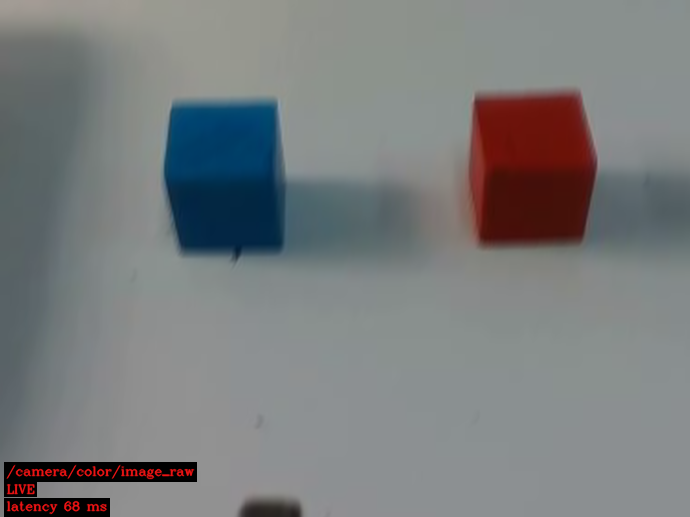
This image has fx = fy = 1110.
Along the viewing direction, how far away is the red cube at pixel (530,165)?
493mm

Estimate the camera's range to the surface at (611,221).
533mm

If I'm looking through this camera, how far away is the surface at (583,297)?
502mm

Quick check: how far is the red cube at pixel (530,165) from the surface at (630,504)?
152mm

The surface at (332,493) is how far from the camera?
440mm

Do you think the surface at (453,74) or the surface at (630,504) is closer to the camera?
The surface at (630,504)

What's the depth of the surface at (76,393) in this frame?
478mm

